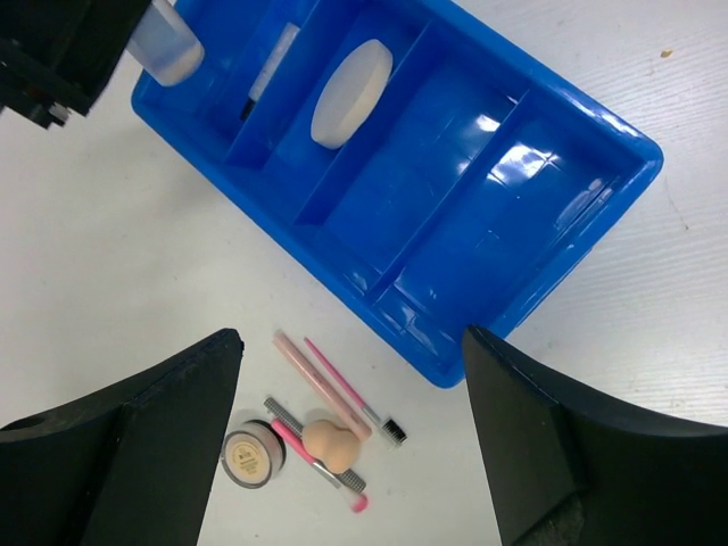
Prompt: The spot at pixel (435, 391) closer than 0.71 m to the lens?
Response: Yes

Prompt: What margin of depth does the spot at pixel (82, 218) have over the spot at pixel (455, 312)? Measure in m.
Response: The spot at pixel (82, 218) is farther by 0.138 m.

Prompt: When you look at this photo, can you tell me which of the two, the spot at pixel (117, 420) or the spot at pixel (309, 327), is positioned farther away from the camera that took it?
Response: It would be the spot at pixel (309, 327).

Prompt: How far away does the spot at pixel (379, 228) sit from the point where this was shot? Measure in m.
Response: I'd say 0.390 m.

